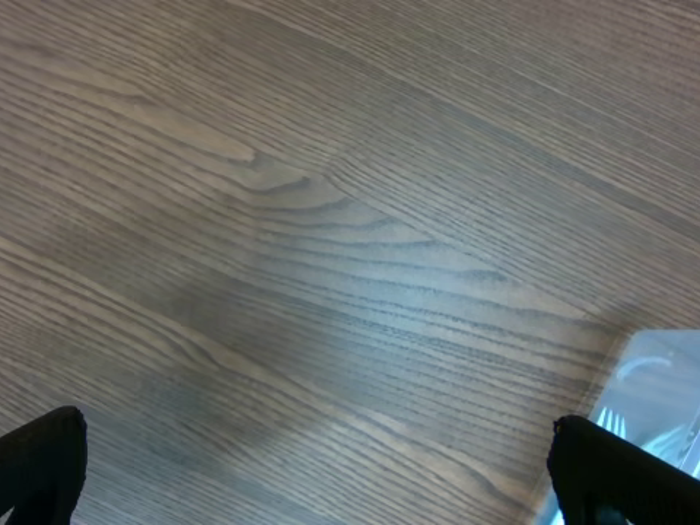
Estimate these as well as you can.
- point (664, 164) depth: 347 mm.
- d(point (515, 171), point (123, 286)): 272 mm.
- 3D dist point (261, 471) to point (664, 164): 348 mm.
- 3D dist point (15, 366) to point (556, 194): 372 mm.
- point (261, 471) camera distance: 296 mm.
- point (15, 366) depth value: 281 mm.
